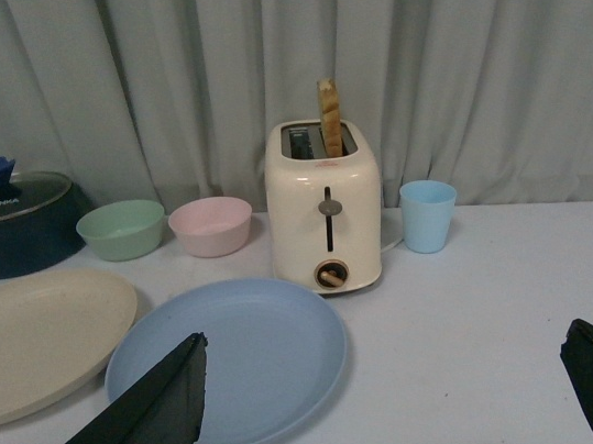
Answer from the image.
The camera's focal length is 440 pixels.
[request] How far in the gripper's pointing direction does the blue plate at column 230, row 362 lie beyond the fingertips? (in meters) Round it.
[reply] 0.24 m.
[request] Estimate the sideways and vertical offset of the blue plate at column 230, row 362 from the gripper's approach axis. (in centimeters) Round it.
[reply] Shift 11 cm left and 26 cm down.
